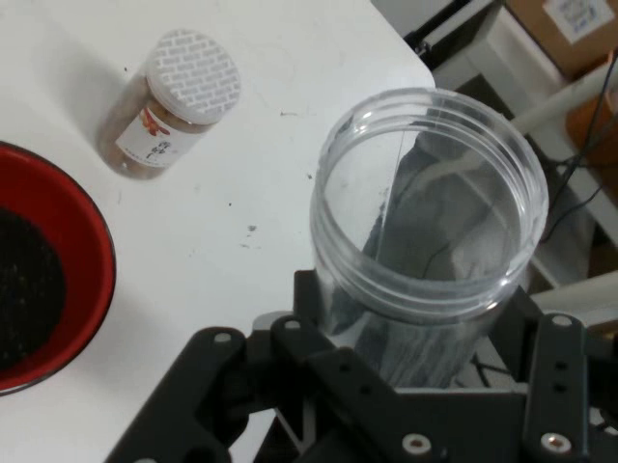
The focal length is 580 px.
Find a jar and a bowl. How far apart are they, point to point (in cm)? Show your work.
Jar: at (185, 86), depth: about 38.9 cm
Bowl: at (40, 192), depth: about 38.5 cm
Offset in the image plane: about 11.8 cm
Depth offset = 38.9 - 38.5 = 0.4 cm
Distance = sqrt(offset in the image plane^2 + depth offset^2) = sqrt(11.8^2 + 0.4^2) = 11.8 cm
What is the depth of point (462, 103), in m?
0.181
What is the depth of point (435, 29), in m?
0.891
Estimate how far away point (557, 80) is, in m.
1.233
